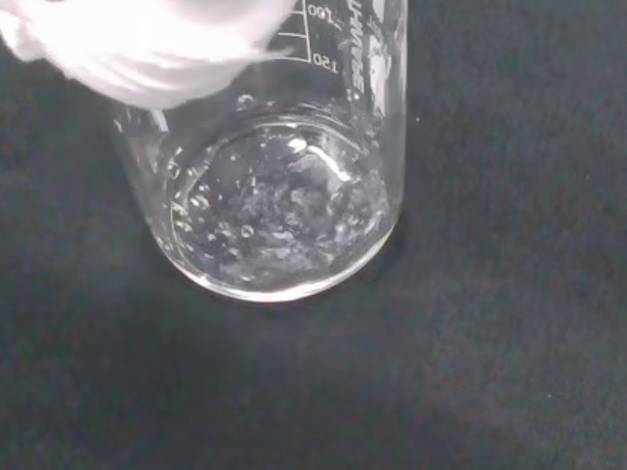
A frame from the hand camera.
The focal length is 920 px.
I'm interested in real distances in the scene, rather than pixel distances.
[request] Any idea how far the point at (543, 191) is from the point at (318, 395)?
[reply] I'd say 0.077 metres.
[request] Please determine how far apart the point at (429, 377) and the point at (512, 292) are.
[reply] approx 0.029 metres
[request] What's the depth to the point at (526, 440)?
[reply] It's 0.193 metres away.
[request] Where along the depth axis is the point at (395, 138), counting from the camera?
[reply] Looks like 0.208 metres.
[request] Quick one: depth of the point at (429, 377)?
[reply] Looks like 0.202 metres.
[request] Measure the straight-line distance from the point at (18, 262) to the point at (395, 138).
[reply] 0.096 metres
